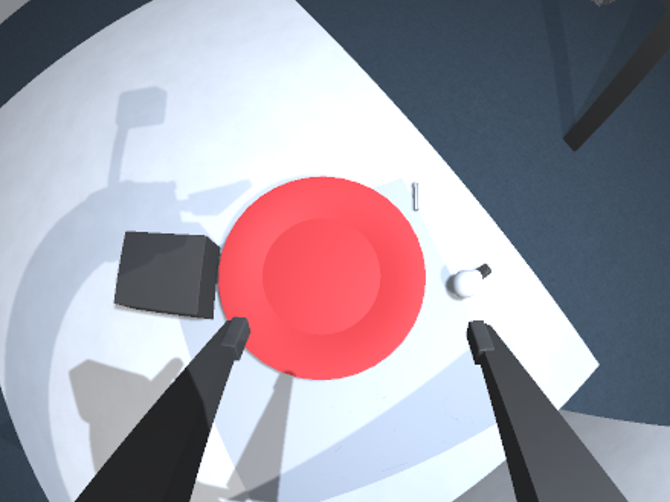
Which is further into the scene, the spot at pixel (478, 70) or the bulb at (469, 281)?
(1) the bulb at (469, 281) (2) the spot at pixel (478, 70)
Answer: (2)
The box at (168, 273) closer than 30 cm to the lens?
(1) No (2) Yes
Answer: (1)
In this picture, how far from the camera is the plate at (322, 278)?
(1) 266.8 cm (2) 82.4 cm (3) 148.3 cm (4) 45.8 cm
Answer: (4)
I'm trying to tell which is farther from the camera, the spot at pixel (571, 385) or the spot at pixel (154, 205).
(1) the spot at pixel (154, 205) (2) the spot at pixel (571, 385)
Answer: (1)
whats closer to the camera the spot at pixel (49, 131) or the spot at pixel (521, 31)
(1) the spot at pixel (49, 131) (2) the spot at pixel (521, 31)
Answer: (1)
How far does the camera sit from the spot at pixel (84, 131)?
(1) 55.5 cm (2) 37.6 cm
Answer: (1)
If I drew a straight line from the box at (168, 273) to the plate at (322, 278), how long would it be?
(1) 19.8 cm (2) 39.1 cm (3) 14.1 cm (4) 27.8 cm
Answer: (1)
For this image, determine the depth of the spot at pixel (341, 348).
(1) 19.1 cm (2) 28.6 cm (3) 42.7 cm
Answer: (3)
